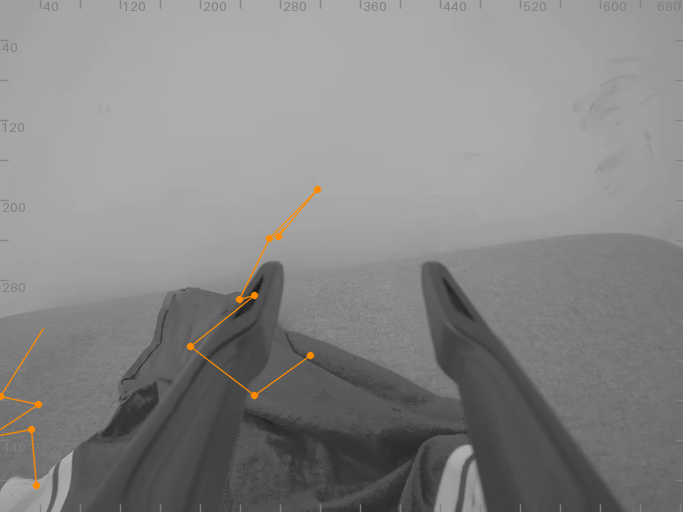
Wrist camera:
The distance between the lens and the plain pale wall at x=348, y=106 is 506 mm.
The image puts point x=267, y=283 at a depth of 98 mm.
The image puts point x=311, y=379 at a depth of 258 mm.
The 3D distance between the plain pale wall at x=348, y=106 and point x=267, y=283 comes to 468 mm.
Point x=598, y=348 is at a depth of 261 mm.
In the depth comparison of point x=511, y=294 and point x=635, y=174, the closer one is point x=511, y=294.
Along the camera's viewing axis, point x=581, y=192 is 537 mm out.
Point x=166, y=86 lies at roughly 512 mm from the camera.
